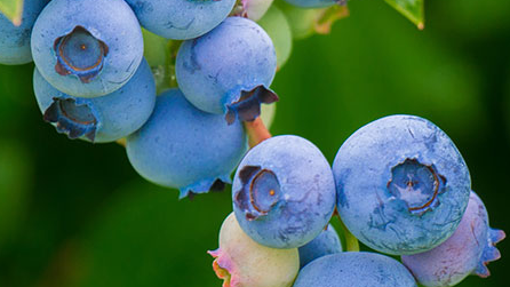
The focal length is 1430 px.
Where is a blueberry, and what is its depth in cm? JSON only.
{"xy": [400, 184], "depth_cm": 17.3}
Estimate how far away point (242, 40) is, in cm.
18.3
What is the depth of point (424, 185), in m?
0.172
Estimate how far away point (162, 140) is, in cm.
18.8
